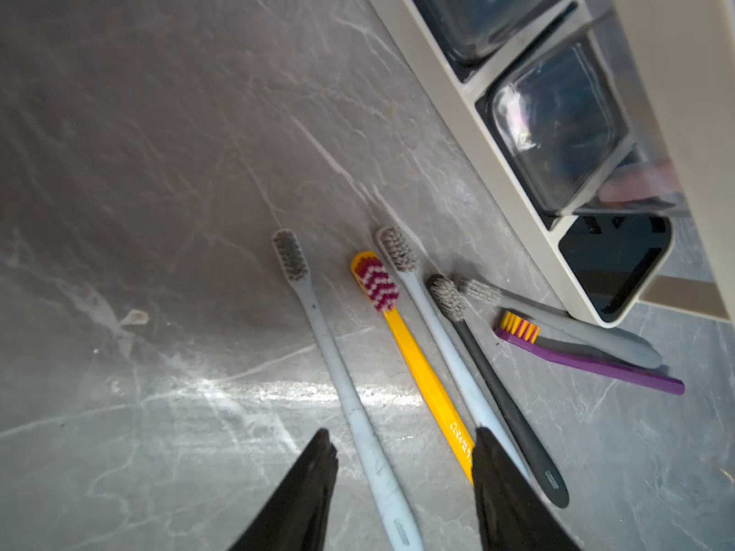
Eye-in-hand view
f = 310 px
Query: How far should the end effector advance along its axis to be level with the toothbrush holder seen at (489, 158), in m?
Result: About 0.085 metres
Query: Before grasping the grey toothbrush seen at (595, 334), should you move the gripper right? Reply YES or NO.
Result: YES
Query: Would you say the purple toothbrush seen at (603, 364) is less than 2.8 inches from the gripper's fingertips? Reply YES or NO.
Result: NO
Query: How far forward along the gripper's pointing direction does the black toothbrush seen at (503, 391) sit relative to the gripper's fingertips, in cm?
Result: About 6.5 centimetres
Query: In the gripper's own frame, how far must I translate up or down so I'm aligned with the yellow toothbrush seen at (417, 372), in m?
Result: Down: 0.023 metres
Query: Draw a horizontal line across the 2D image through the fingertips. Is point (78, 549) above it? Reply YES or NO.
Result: NO
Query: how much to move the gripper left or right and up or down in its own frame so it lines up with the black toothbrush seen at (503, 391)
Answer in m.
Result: Right: 0.055 metres and down: 0.048 metres
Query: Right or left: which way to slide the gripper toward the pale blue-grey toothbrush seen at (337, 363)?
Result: Left
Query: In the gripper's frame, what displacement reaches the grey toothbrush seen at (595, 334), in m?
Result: Right: 0.121 metres, down: 0.035 metres and forward: 0.096 metres
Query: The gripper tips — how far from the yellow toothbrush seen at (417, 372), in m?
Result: About 0.058 metres
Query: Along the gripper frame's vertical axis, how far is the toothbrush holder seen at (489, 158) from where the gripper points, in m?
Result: Up: 0.067 metres
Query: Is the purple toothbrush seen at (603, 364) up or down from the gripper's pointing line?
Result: Down
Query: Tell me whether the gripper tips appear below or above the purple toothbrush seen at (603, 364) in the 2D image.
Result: Below
